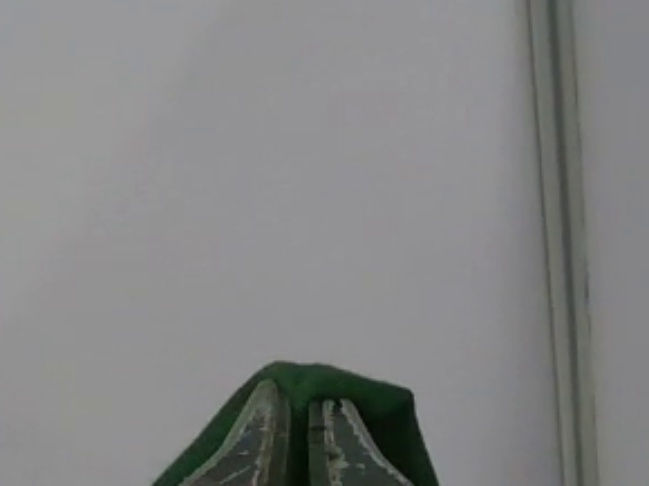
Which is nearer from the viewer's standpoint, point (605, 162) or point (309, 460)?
point (309, 460)

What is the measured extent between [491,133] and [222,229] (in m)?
0.254

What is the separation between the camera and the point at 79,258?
76.0 cm

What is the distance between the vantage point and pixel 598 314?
2.727 feet

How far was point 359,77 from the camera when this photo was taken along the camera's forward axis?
0.752m

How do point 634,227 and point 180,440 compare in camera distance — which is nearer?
point 634,227

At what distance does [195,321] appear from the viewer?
79.5 cm

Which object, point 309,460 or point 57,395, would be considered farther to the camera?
point 57,395

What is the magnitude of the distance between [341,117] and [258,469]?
0.672 meters

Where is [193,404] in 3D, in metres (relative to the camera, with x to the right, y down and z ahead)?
(-0.123, 0.152, 0.821)

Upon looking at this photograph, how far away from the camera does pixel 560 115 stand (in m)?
0.784

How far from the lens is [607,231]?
785 mm

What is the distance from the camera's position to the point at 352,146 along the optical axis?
0.769 m

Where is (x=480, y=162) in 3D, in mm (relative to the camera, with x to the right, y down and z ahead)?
(140, -72, 795)

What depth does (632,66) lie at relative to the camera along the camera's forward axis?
2.277 feet

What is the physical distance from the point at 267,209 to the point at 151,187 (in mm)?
102

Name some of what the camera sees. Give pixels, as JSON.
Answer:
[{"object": "dark green sleeve", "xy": [350, 395]}]

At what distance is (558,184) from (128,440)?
1.526ft
